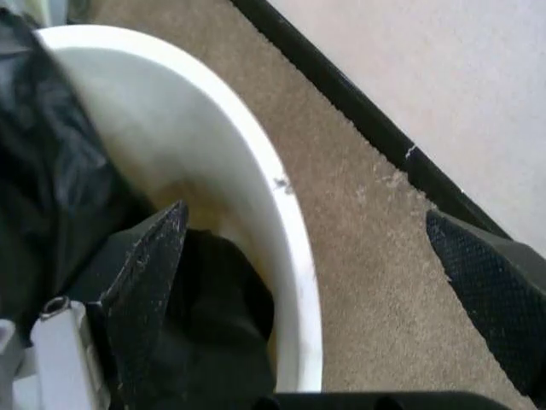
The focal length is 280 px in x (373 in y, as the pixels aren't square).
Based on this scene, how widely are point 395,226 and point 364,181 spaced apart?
0.225 ft

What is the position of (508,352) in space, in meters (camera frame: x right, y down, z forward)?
(0.071, 0.032, 0.081)

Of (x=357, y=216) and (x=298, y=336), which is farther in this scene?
(x=357, y=216)

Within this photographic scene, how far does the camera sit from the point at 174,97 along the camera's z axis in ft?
0.57

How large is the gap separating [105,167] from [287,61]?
362 mm

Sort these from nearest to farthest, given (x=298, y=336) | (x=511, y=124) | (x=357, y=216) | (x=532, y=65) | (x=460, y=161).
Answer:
(x=298, y=336), (x=532, y=65), (x=511, y=124), (x=460, y=161), (x=357, y=216)

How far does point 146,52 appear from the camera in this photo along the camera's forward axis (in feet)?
0.53

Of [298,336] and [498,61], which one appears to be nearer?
[298,336]

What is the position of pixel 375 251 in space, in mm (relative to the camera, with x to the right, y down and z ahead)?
(157, 49, 412)

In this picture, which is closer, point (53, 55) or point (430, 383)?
point (53, 55)

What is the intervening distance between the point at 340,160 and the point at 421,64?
0.16 meters

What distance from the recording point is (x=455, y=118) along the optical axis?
31.4cm

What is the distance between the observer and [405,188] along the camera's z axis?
1.398 ft

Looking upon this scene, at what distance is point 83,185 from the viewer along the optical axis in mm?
165

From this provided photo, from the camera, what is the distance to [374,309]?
399mm

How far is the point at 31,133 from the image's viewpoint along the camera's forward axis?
0.15m

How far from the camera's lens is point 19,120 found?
0.492 feet

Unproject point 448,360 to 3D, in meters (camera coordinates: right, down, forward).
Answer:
(0.250, 0.162, 0.385)

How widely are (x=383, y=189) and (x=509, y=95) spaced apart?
187mm

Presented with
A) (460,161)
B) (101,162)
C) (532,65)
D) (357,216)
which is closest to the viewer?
(101,162)

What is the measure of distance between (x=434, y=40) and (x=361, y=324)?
281 mm

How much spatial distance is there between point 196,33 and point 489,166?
0.45 m

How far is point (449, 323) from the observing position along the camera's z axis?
39.4cm
